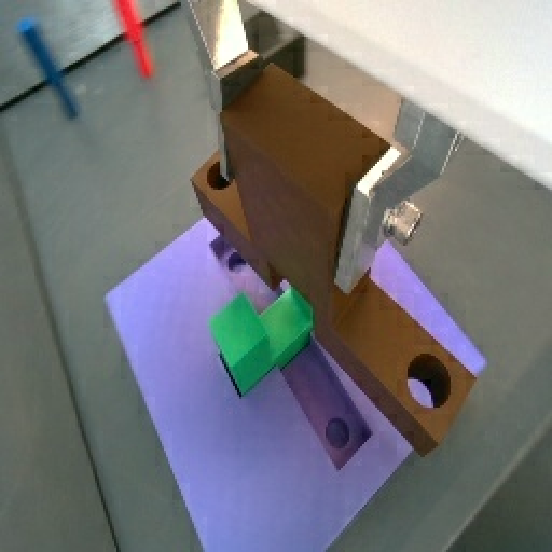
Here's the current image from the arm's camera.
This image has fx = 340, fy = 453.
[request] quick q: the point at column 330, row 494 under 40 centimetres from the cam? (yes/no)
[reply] yes
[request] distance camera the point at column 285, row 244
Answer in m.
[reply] 0.177 metres
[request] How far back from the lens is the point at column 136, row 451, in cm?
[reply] 30.7 centimetres
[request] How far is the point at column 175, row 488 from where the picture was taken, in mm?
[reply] 294 millimetres
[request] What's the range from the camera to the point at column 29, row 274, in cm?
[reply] 36.8 centimetres
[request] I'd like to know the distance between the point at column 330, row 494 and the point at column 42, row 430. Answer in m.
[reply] 0.246 metres
